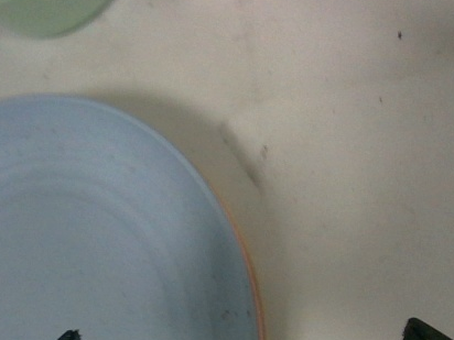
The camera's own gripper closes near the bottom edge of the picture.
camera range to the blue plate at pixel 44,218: 22.3 cm
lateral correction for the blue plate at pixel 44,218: Left
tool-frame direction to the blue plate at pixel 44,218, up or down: Down
